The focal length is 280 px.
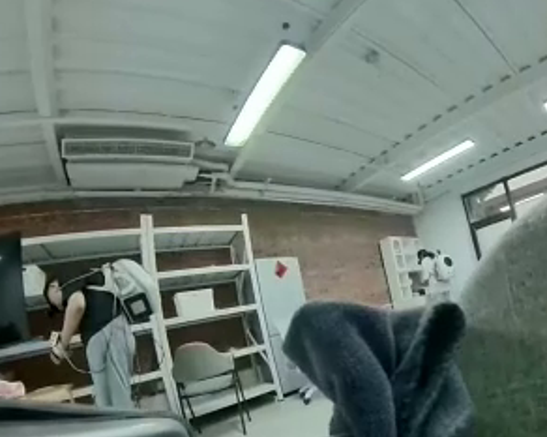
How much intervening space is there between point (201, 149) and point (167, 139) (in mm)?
465

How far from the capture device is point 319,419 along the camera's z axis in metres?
1.793

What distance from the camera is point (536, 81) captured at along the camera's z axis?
208.6cm

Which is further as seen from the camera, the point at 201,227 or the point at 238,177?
the point at 238,177

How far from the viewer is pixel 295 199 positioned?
4226mm

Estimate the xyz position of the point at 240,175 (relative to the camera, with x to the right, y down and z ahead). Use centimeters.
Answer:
(-46.4, -60.0, 429.2)

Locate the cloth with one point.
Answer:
(384,381)

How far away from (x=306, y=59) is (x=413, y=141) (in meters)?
2.072

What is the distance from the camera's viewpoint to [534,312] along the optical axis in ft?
0.234

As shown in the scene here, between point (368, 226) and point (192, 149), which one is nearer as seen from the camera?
point (192, 149)

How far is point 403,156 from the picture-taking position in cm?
372.9

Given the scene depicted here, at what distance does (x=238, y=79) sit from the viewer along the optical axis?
267.6 cm

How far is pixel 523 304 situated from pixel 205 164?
11.986 ft

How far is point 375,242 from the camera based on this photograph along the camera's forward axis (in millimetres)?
4865

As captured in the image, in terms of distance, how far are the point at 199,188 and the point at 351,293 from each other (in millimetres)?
2638

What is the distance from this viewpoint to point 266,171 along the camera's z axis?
4.278 metres

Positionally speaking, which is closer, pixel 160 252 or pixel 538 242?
pixel 538 242

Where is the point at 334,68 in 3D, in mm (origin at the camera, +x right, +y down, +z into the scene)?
(459, -1398, 2593)
